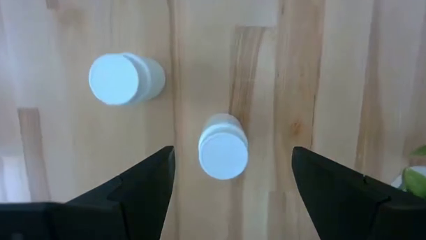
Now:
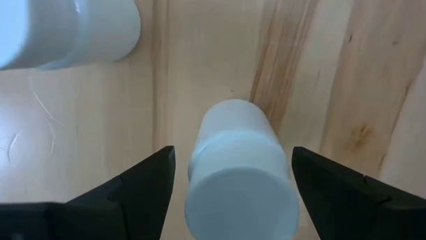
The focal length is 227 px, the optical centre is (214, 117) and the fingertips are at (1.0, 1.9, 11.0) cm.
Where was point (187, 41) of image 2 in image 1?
[191, 84]
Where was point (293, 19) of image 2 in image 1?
[246, 68]
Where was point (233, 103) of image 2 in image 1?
[220, 115]
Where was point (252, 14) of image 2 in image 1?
[224, 68]
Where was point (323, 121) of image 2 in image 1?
[273, 121]
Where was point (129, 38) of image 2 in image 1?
[161, 86]
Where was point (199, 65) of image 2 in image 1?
[198, 96]
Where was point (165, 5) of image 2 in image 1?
[177, 67]
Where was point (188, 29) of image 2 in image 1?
[191, 78]
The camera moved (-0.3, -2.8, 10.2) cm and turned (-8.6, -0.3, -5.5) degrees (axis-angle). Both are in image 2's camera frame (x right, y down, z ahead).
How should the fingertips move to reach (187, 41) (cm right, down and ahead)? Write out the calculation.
Same point in image 1: (191, 84)
Lens distortion: small
With the camera's turn undone = (191, 84) rotated by (8.6, 0.3, 5.5) degrees = (196, 46)
Disparity in x = 196 - 187 = 9 px, too small to triangulate
Depth by eye ≈ 13.3 cm
Right of the camera = (x - centre x) · depth / focal length = (187 - 214) · 13.3 / 227 = -1.6 cm
Down from the camera = (y - centre y) · depth / focal length = (41 - 117) · 13.3 / 227 = -4.5 cm
Offset = (right, down, depth) - fingertips = (-1.6, -4.5, 13.3) - (1.0, 1.9, 11.0) = (-2.6, -6.4, 2.3) cm
Is that point where the fingertips would close? no
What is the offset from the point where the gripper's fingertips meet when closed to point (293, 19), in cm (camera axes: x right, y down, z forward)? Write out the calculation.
Same point in image 1: (246, 68)
Lens distortion: small
With the camera's turn undone = (246, 68) rotated by (8.6, 0.3, 5.5) degrees = (255, 34)
Disparity in x = 255 - 293 = -38 px
Pixels from centre = 255 - 214 = 41 px
Depth = (focal length · move right - pixels from centre · move ahead) / disparity = (227 · (-0.3) - 41 · 10.2) / (-38) = (-68.1 - 418.2) / (-38) = -486.3 / (-38) = 12.8 cm
Right of the camera = (x - centre x) · depth / focal length = (293 - 214) · 12.8 / 227 = 4.5 cm
Down from the camera = (y - centre y) · depth / focal length = (19 - 117) · 12.8 / 227 = -5.5 cm
Offset = (right, down, depth) - fingertips = (4.5, -5.5, 12.8) - (1.0, 1.9, 11.0) = (3.5, -7.4, 1.8) cm
Is that point where the fingertips would close? no
